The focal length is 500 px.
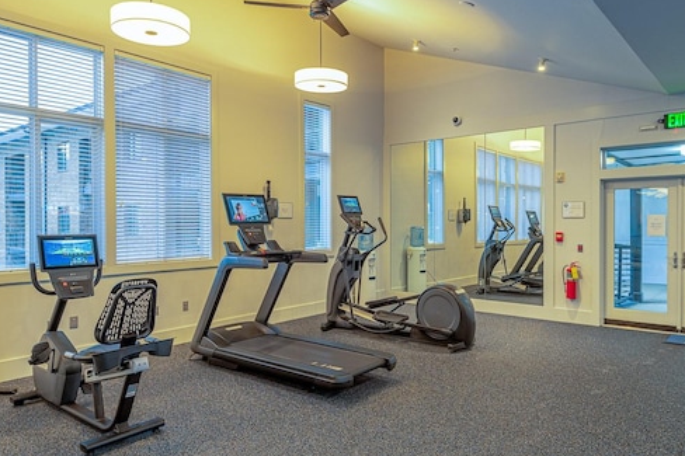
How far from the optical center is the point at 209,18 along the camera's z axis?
603 centimetres

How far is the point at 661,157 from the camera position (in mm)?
6101

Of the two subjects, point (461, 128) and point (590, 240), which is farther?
point (461, 128)

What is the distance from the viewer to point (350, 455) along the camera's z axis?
2920 mm

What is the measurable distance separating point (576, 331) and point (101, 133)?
19.5 feet

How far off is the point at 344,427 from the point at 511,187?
7285mm

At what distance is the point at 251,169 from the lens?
6.48 metres

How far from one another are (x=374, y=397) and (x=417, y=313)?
198 cm

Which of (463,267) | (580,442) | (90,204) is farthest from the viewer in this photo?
(463,267)

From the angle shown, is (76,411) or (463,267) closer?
(76,411)

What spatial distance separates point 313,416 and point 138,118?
3748 millimetres

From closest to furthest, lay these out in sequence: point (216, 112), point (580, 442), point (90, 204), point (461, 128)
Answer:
point (580, 442) < point (90, 204) < point (216, 112) < point (461, 128)

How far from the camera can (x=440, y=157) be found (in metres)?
8.97

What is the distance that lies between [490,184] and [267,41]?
4.98m

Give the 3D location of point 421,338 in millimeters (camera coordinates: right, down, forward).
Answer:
(903, 1261, 5610)

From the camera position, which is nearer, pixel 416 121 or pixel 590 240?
pixel 590 240

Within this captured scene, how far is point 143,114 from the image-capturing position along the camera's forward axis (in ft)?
17.9

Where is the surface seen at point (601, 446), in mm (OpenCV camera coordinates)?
(1581, 1336, 2991)

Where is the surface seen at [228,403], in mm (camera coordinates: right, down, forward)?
(-875, 1343, 3782)

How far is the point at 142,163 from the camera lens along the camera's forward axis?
17.9 feet

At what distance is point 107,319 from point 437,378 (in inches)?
109

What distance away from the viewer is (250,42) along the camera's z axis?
6502 millimetres

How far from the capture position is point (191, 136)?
5.89 meters
